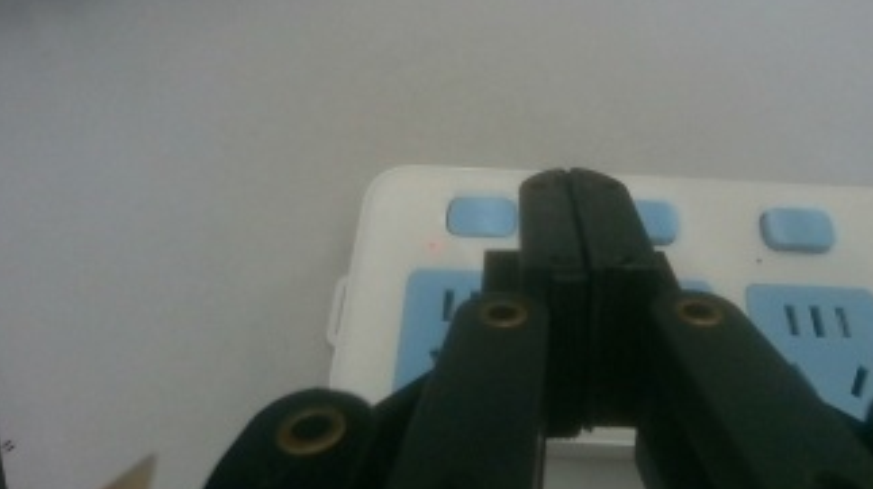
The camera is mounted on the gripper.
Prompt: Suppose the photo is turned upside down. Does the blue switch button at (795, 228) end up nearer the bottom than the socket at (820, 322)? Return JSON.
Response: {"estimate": "yes"}

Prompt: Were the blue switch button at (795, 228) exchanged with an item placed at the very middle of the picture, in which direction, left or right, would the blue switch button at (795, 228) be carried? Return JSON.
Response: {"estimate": "left"}

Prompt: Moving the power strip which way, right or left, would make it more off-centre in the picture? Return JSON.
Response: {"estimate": "right"}

